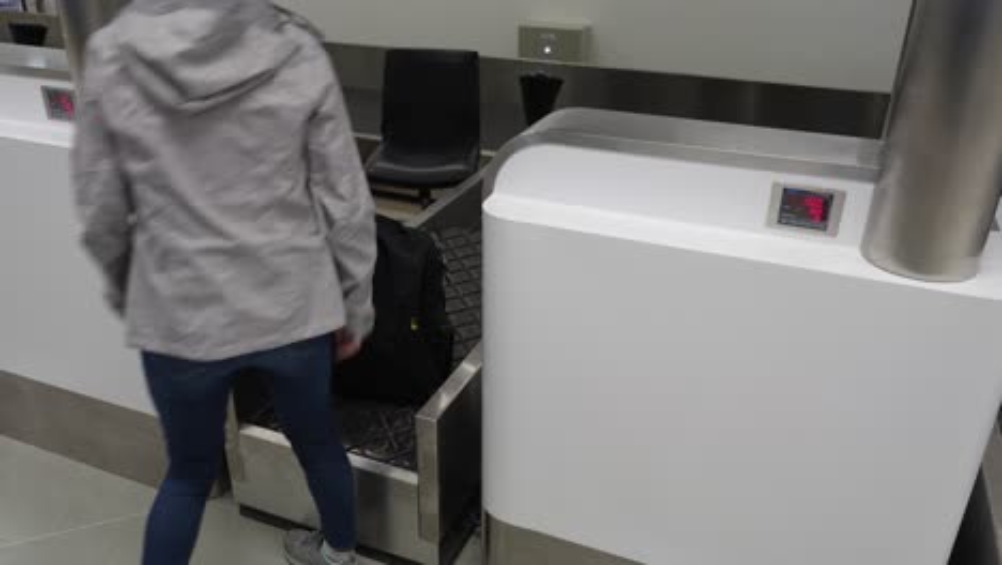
What is the true 3D distance from the black chair near column 427, row 123 to the black backpack near column 403, row 324? Report lengths in metres. Number only.
1.72

Pick the farther one: the black chair near column 427, row 123 or the black backpack near column 403, row 324.
black chair

